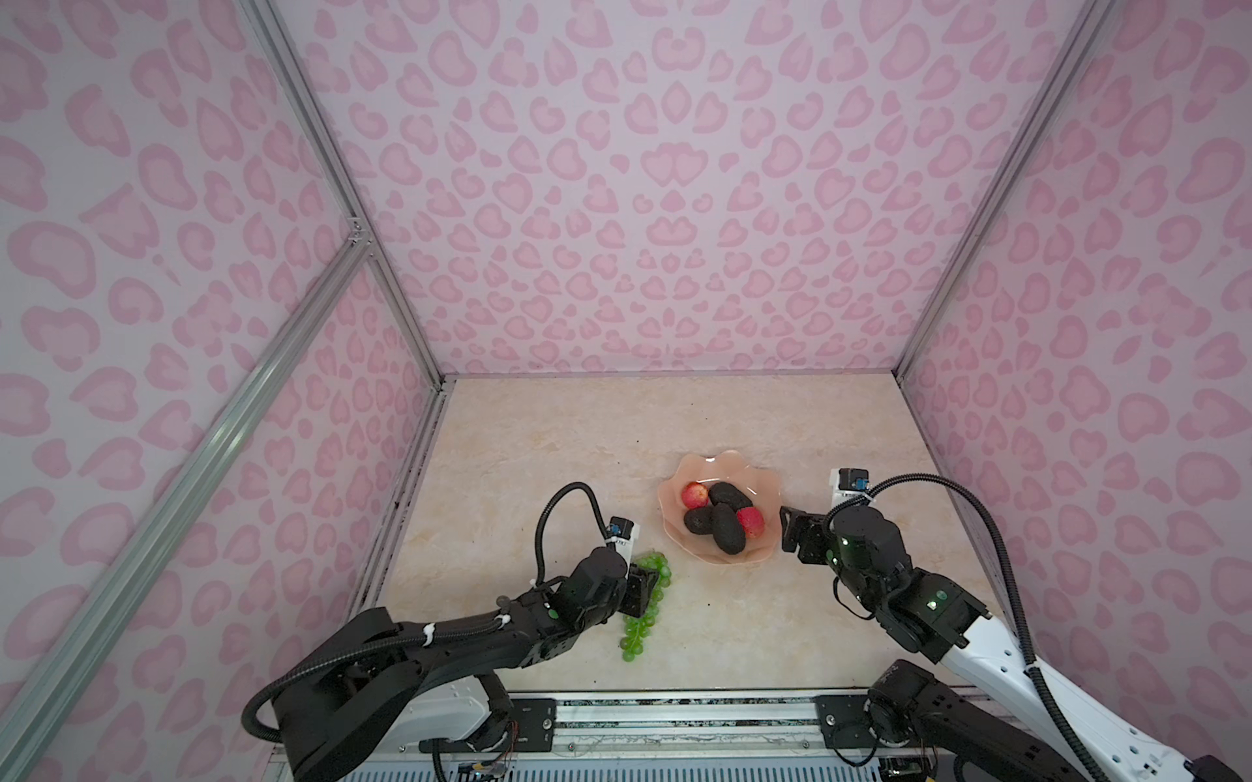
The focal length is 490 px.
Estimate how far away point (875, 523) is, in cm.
56.8
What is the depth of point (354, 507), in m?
0.951
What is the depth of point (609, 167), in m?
0.894
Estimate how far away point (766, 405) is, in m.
1.176
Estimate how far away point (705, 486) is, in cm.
97.1
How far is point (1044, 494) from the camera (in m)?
0.851
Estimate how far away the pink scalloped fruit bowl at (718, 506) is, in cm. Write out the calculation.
Physical size: about 23.2 cm
Endpoints: (709, 562), (726, 450)
Size in the image = sqrt((726 - 709)^2 + (562 - 450)^2) = 113 px
Distance from the camera = focal length * physical size / size in the image = 490 * 23.2 / 113 = 100.6 cm
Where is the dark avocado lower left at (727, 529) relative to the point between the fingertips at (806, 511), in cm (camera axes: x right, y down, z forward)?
-11.2, 5.1, 9.4
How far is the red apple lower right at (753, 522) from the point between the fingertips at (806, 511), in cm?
13.8
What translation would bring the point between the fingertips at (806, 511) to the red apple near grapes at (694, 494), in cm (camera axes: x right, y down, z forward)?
-16.3, -0.1, 16.2
